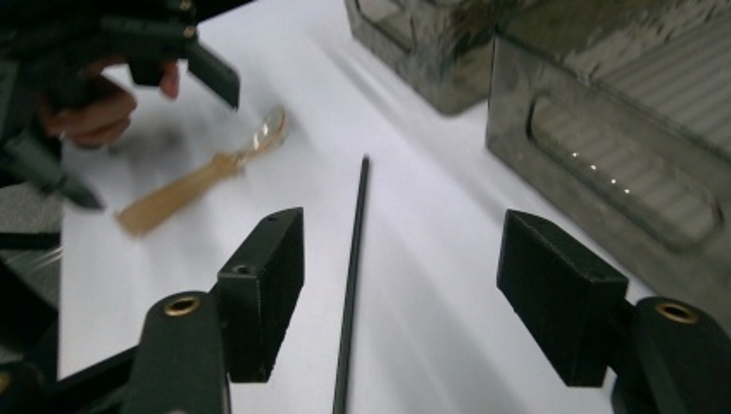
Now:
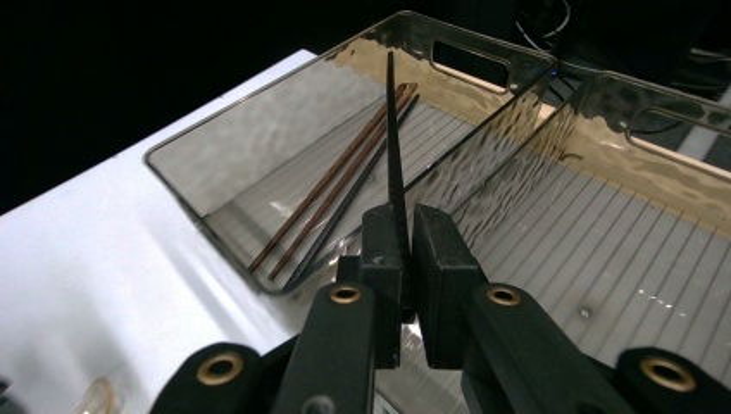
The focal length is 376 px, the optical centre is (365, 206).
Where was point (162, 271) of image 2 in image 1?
[322, 62]
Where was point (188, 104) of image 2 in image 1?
out of view
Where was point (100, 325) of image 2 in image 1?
[273, 91]
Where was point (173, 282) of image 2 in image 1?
[331, 69]
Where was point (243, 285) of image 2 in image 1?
[391, 74]
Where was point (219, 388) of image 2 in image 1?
on the gripper
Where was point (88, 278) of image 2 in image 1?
[263, 63]
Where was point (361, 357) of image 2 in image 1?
on the gripper
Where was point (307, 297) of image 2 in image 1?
[470, 27]
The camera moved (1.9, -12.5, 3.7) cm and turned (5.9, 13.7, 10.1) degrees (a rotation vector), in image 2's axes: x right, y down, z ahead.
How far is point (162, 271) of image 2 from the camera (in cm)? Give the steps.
Match in image 1: (322, 62)
Lens distortion: small
Corrected for the turn = (322, 62) rotated by (-5.9, -13.7, -10.1) degrees = (207, 115)
Disparity in y = 115 - 271 = -156 px
Pixels from centre = 115 - 206 = -91 px
Depth = (focal length · move down - pixels from centre · move ahead) / disparity = (376 · (-12.5) - (-91) · 3.7) / (-156) = (-4700 - (-336.7)) / (-156) = -4363.3 / (-156) = 28.0 cm
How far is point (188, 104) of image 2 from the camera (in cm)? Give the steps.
Match in image 1: out of view, so can't triangulate
Estimated depth ≈ 60.9 cm
